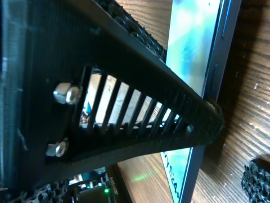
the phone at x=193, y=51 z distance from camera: 10.3 centimeters
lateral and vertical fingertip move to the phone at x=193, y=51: 1.8 centimeters to the right / 5.4 centimeters up
